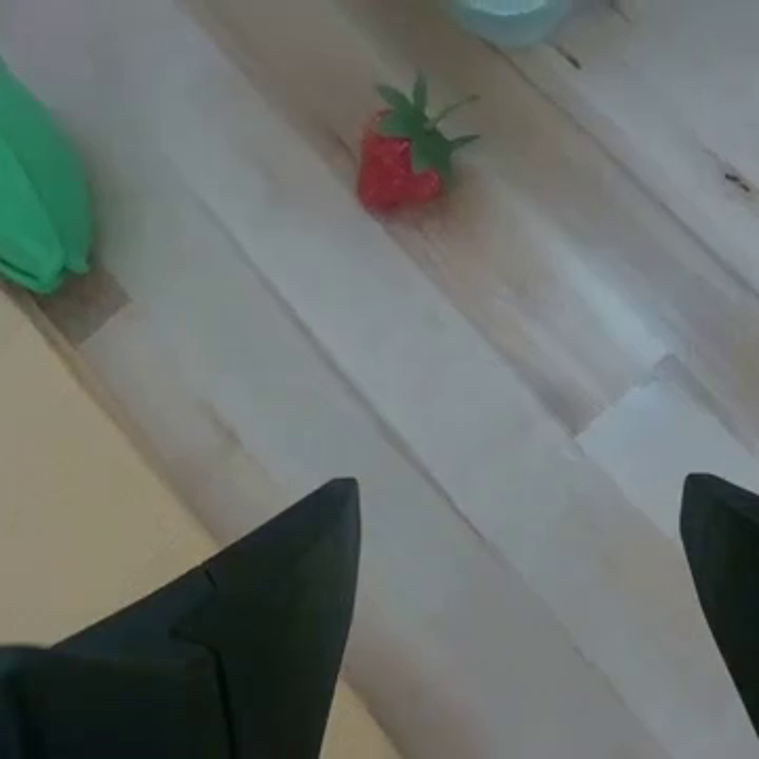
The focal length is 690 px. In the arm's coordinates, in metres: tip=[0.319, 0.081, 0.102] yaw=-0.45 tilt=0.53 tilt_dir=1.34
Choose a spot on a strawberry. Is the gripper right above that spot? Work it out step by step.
Strawberry: at (397, 165)
Where the gripper would land: (535, 497)
Offset right in the picture ~ -0.043 m
Offset up in the picture ~ 0.107 m
Picture right, in the arm's axes = (cos(yaw), sin(yaw)) = (cos(-0.45), sin(-0.45)) = (0.900, -0.435)
Picture up, in the arm's axes = (-sin(yaw), cos(yaw)) = (0.435, 0.900)
Move = offset right * picture right + offset up * picture up = -0.043 * (0.900, -0.435) + 0.107 * (0.435, 0.900) = (0.008, 0.115) m
Target = tip + move = (0.319, 0.081) + (0.008, 0.115) = (0.327, 0.196) m
Distance to move = sqrt(0.008**2 + 0.115**2) = 0.115 m
Lined up (within 0.02 m)? 0.115 >= 0.02, so no
